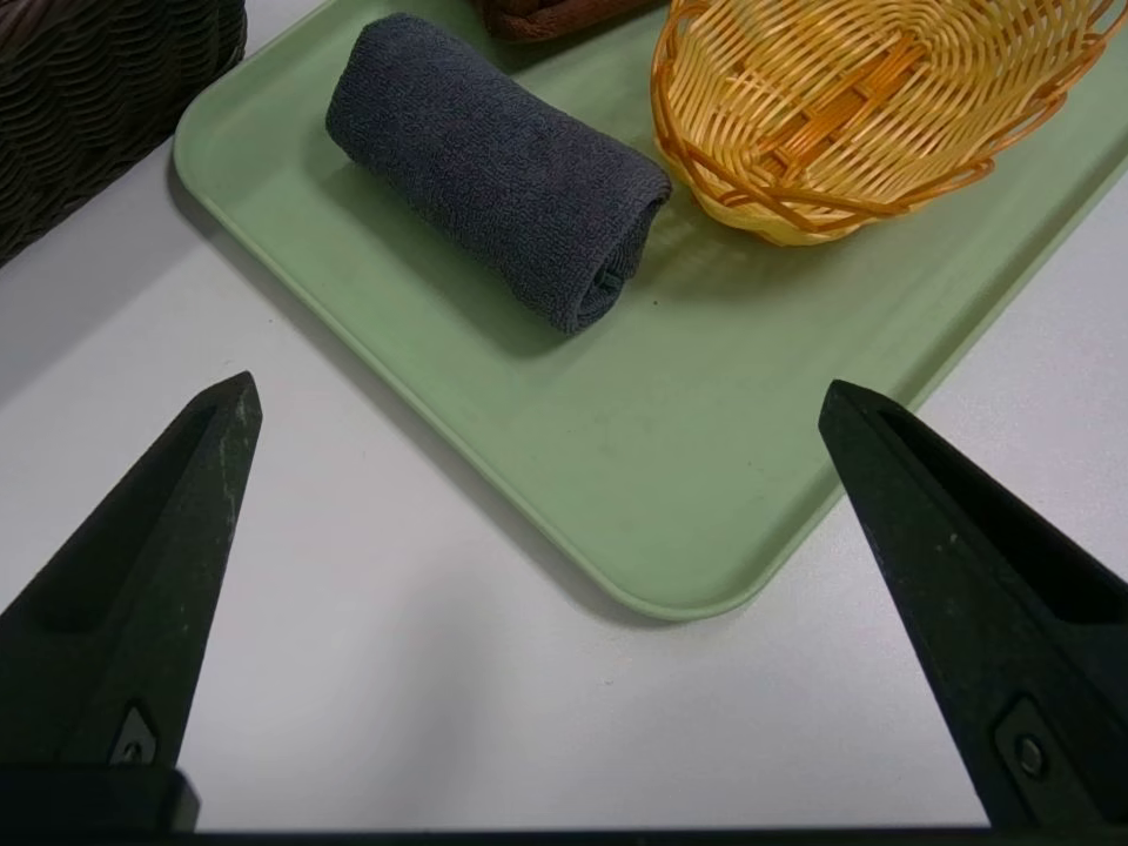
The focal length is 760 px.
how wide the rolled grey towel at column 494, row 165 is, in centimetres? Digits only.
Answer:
5.2
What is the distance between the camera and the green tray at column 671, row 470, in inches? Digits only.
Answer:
9.6
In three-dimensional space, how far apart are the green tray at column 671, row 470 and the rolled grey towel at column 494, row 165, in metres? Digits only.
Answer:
0.111
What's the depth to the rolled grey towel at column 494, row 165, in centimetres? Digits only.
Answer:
23.2
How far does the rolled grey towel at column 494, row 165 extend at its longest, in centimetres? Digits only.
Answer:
11.8
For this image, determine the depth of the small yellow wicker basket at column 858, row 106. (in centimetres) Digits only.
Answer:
27.3
